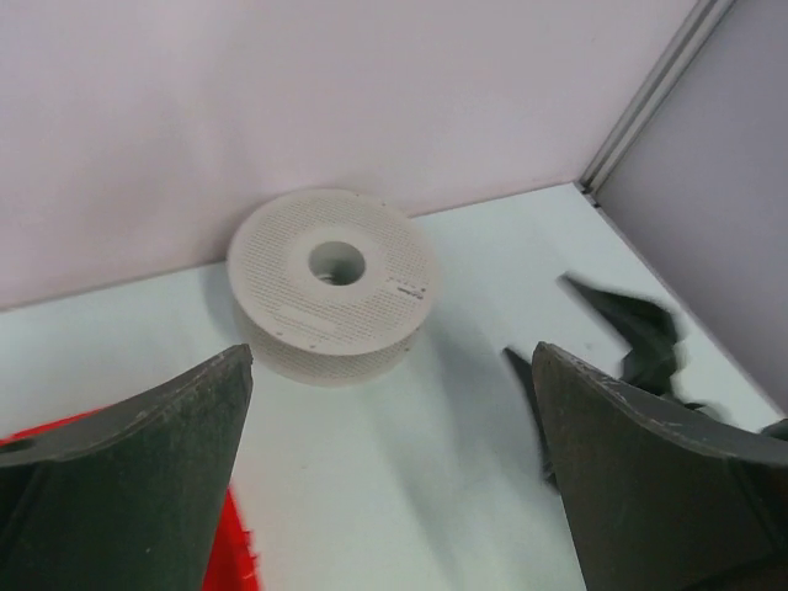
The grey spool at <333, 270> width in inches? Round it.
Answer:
7 inches
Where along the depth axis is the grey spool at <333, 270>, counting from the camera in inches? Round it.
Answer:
20 inches
